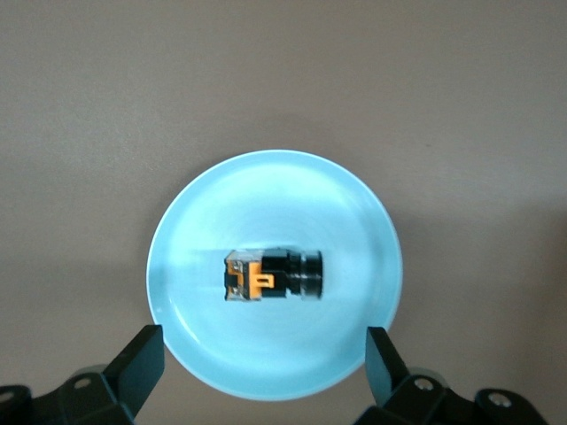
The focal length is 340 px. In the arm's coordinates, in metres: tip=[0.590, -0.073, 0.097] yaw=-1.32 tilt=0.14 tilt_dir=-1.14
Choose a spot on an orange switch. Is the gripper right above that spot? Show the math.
Orange switch: pixel (273, 275)
Going straight down, the gripper lands at: (257, 303)
Offset right in the picture ≈ 0.011 m
Offset up in the picture ≈ 0.019 m
Picture right, in the arm's axes = (cos(yaw), sin(yaw)) = (cos(-1.32), sin(-1.32)) = (0.248, -0.969)
Picture up, in the arm's axes = (-sin(yaw), cos(yaw)) = (0.969, 0.248)
Move = offset right × picture right + offset up × picture up = 0.011 × (0.248, -0.969) + 0.019 × (0.969, 0.248) = (0.021, -0.006) m
New position = tip + move = (0.590, -0.073) + (0.021, -0.006) = (0.611, -0.079) m
Length of the move = √(0.021² + (-0.006)²) = 0.022 m
Lined up (within 0.02 m)? 0.022 ≥ 0.02, so no
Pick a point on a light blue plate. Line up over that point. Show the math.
Light blue plate: pixel (178, 257)
Going straight down, the gripper lands at: (257, 303)
Offset right in the picture ≈ -0.056 m
Offset up in the picture ≈ 0.029 m
Picture right, in the arm's axes = (cos(yaw), sin(yaw)) = (cos(-1.32), sin(-1.32)) = (0.248, -0.969)
Picture up, in the arm's axes = (-sin(yaw), cos(yaw)) = (0.969, 0.248)
Move = offset right × picture right + offset up × picture up = -0.056 × (0.248, -0.969) + 0.029 × (0.969, 0.248) = (0.014, 0.061) m
New position = tip + move = (0.590, -0.073) + (0.014, 0.061) = (0.604, -0.012) m
Length of the move = √(0.014² + 0.061²) = 0.063 m
Already lined up (within 0.02 m)? 0.063 ≥ 0.02, so no
